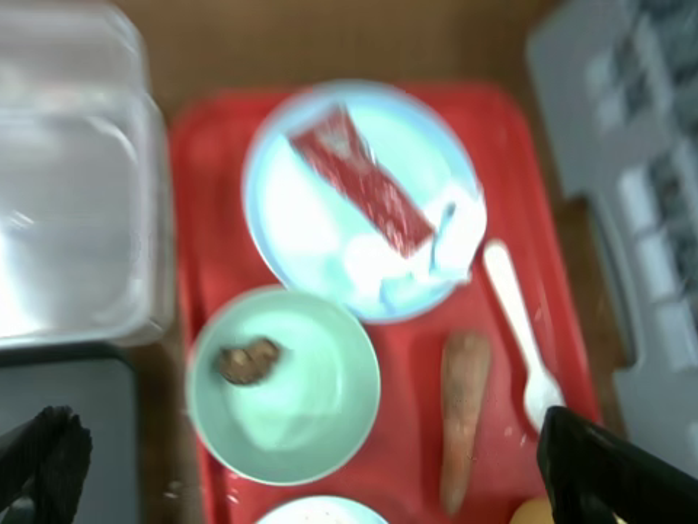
Question: Is pixel [626, 319] more remote from the camera than pixel [336, 411]?
Answer: Yes

Question: What distance is pixel [61, 294] from the camera at? Give it in millimetres. Leave out the unit.
Answer: 305

Question: From where the camera stands, is pixel [47, 191] or pixel [479, 427] closer?
Answer: pixel [47, 191]

Question: Estimate the distance from the camera to pixel [637, 211]. Give it in millimetres. Leave out the unit.
Answer: 371

Question: Determine the distance from pixel [479, 427] to pixel [637, 211]. Give it in millimetres. Leave out the unit.
Answer: 202

Question: What's the range from the camera to pixel [364, 173]? Give it in millimetres. Leave out the unit.
Answer: 355

